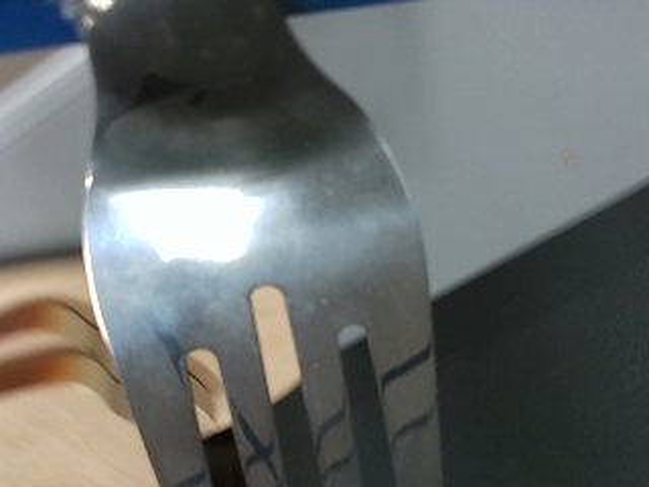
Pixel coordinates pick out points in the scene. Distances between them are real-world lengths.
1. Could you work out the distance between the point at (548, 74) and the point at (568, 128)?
Approximately 2.9 cm
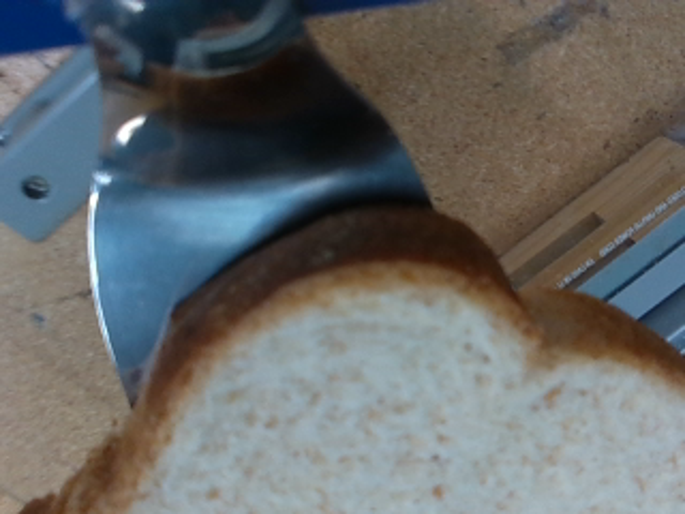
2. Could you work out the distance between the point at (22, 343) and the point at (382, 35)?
Approximately 18.3 cm
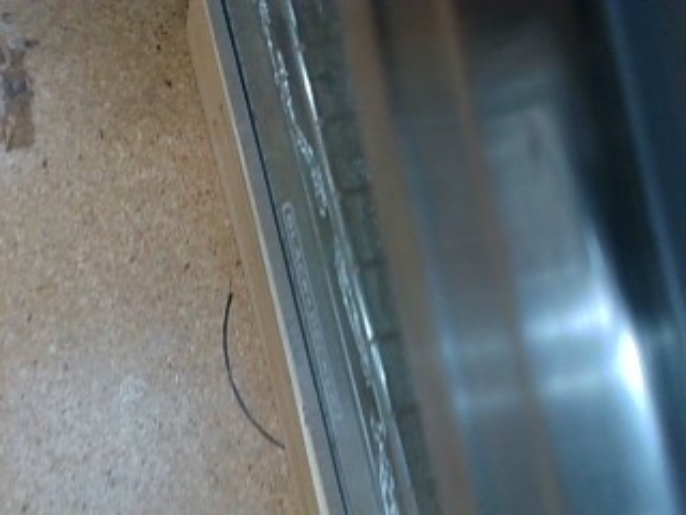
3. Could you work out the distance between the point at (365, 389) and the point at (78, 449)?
Approximately 13.4 cm
